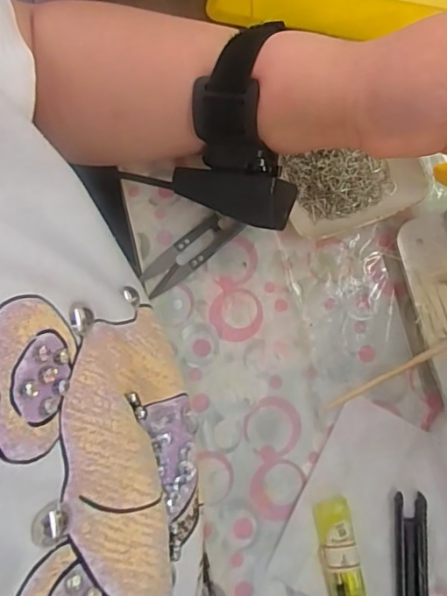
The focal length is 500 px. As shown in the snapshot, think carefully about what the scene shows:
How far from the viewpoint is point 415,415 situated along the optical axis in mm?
329

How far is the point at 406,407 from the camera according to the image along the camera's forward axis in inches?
13.04

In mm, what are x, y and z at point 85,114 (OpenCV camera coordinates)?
(-77, -104, 275)

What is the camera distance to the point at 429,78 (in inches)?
7.43

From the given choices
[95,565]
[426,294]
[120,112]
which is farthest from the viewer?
[426,294]

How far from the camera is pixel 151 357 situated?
269 millimetres

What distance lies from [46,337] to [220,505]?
0.588ft

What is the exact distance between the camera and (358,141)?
0.240m

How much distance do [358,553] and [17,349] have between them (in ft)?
0.764

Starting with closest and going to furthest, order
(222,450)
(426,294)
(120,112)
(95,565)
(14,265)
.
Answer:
(14,265) < (95,565) < (120,112) < (426,294) < (222,450)

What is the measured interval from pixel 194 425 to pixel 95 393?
0.082 meters

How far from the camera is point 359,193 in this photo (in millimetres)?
326

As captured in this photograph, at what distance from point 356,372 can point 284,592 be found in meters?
0.131

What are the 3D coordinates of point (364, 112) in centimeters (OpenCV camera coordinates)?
(6.5, -8.6, 21.7)

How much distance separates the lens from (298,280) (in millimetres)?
339

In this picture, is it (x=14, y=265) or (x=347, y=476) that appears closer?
(x=14, y=265)

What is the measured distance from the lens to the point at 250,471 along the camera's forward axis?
0.339 m

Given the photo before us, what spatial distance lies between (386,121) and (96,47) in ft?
0.545

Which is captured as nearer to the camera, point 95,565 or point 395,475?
point 95,565

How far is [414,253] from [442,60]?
5.77 inches

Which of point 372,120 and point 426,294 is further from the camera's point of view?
point 426,294

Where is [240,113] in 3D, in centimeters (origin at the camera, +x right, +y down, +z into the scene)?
(0.9, -9.4, 24.4)

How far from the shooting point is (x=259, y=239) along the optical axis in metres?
0.340
